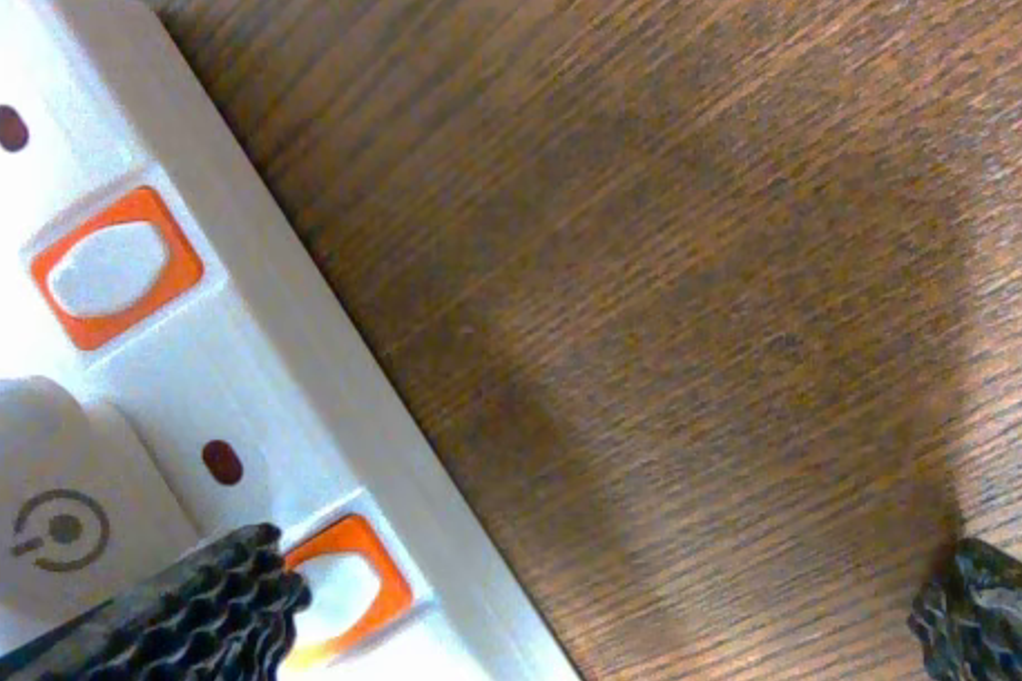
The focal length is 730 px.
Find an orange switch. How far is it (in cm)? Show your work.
Position in the image: (344, 563)
Edges: (299, 545), (358, 640)
Size in pixels = √((358 - 299)² + (640 - 545)²) = 112 px
Real size ≈ 1.5 cm
Distance = focal length · real size / size in pixels = 730 · 1.5 / 112 = 9.8 cm
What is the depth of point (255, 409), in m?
0.100
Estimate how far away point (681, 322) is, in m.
0.104
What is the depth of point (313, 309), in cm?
11.0
